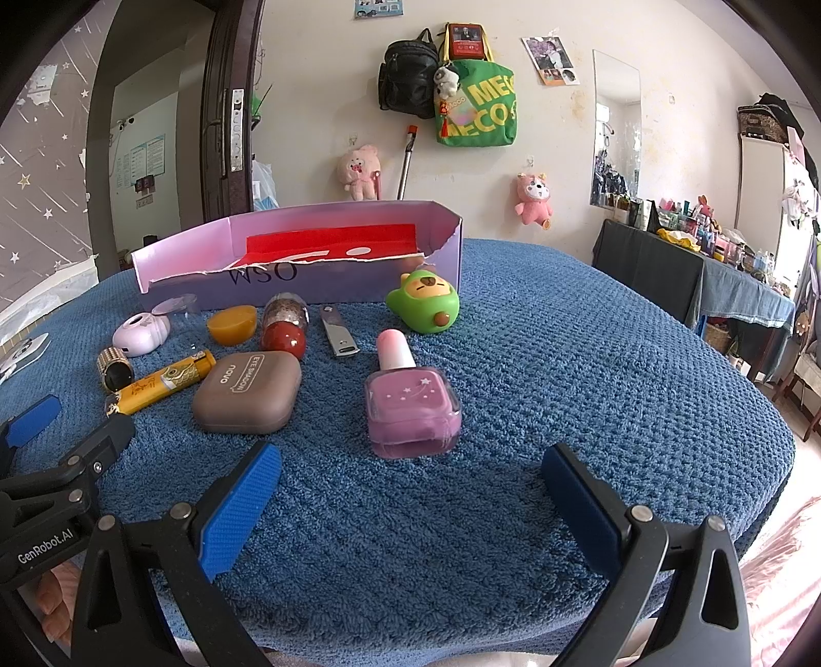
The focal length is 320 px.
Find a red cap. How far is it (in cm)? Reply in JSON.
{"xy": [284, 324], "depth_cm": 16.5}
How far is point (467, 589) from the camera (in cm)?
7.0
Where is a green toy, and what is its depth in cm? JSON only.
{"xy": [423, 303], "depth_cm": 18.8}
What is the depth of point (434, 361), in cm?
17.3
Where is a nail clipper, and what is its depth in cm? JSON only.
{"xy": [338, 336], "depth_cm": 18.4}
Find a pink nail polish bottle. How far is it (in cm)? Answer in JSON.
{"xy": [407, 406], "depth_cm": 11.3}
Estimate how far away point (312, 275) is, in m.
0.22
